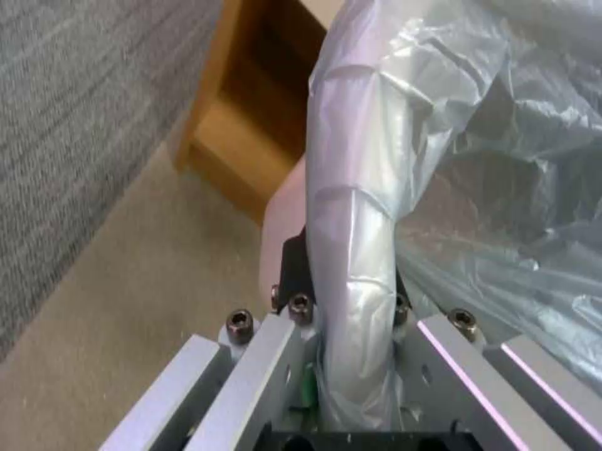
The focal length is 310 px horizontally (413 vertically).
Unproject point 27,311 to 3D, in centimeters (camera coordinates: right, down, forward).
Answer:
(-28.4, 6.7, 31.7)

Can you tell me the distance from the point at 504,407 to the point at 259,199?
1.357 ft

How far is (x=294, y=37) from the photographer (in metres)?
0.603

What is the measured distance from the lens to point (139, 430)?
0.210ft

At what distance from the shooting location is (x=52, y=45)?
0.420m

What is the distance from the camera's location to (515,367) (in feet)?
0.252

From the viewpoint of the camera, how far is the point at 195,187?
0.467 m

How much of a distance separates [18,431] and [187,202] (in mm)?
258

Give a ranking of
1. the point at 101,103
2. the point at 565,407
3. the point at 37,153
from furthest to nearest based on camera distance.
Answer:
the point at 101,103, the point at 37,153, the point at 565,407

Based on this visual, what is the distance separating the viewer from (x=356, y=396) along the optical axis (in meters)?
0.092

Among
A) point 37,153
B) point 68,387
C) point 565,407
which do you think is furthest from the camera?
point 37,153

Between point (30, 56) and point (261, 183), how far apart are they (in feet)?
1.061

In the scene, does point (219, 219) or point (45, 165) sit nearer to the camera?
point (45, 165)

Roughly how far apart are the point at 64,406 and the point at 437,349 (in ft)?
1.225

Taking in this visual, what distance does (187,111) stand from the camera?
0.506 meters

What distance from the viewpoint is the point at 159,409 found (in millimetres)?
68

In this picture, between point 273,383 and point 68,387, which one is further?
point 68,387

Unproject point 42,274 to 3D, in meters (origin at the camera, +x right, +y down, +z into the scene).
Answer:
(-0.283, 0.040, 0.333)

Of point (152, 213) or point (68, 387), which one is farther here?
point (152, 213)

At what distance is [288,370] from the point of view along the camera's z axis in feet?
0.283

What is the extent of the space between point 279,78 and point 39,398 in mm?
470

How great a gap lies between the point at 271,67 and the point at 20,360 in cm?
46.2

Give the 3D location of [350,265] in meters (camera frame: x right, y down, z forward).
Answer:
(0.015, 0.009, 0.093)
